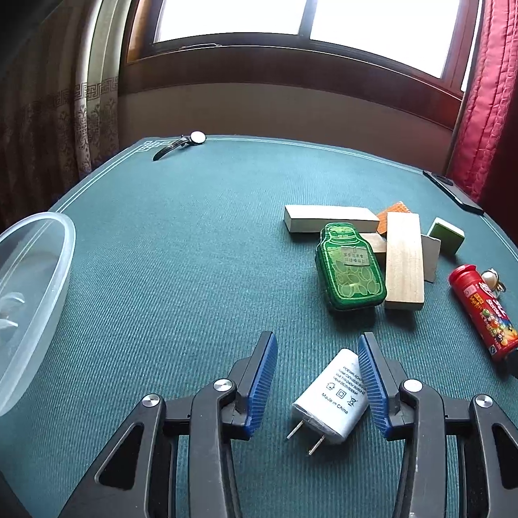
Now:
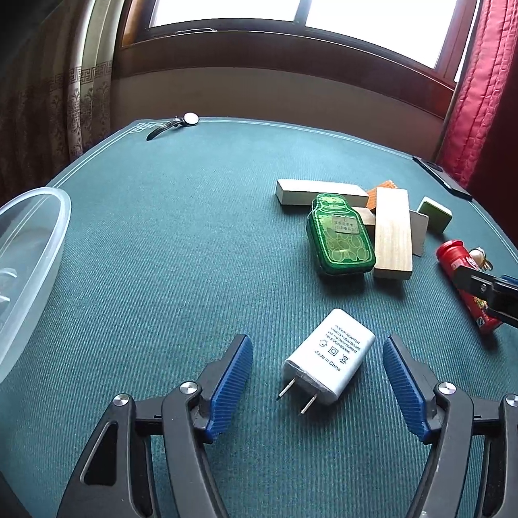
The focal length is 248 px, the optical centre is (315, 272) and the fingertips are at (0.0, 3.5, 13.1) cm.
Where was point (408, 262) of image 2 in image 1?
[420, 292]
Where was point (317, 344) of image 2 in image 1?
[325, 387]
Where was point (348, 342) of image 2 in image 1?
[356, 384]
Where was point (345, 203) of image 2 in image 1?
[355, 232]
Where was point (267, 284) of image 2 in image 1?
[275, 320]
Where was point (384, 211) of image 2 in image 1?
[395, 238]
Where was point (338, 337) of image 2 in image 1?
[346, 379]
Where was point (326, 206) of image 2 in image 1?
[335, 237]
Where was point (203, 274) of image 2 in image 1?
[210, 309]
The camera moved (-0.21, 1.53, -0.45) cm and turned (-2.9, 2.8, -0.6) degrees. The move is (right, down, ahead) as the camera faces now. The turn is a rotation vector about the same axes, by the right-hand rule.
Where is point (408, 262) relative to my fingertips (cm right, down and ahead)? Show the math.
Match in image 1: (420, 292)
Lens distortion: too large to triangulate
Depth: about 18.0 cm
Right of the camera: about 7.1 cm
Down from the camera: about -0.8 cm
From the fingertips = (right, down, depth) - fingertips = (7.1, -0.8, 18.0) - (0.0, 3.5, 13.1) = (7.1, -4.3, 4.9) cm
If I closed now, would that point be between the fingertips? no
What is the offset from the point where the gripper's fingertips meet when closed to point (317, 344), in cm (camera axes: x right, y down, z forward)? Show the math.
Match in image 1: (325, 387)
Lens distortion: too large to triangulate
Depth: about 11.6 cm
Right of the camera = (x - centre x) * depth / focal length = (317 - 315) * 11.6 / 248 = 0.1 cm
Down from the camera = (y - centre y) * depth / focal length = (344 - 272) * 11.6 / 248 = 3.4 cm
From the fingertips = (right, down, depth) - fingertips = (0.1, 3.4, 11.6) - (0.0, 3.5, 13.1) = (0.1, -0.1, -1.5) cm
If I closed now, would that point be between the fingertips? yes
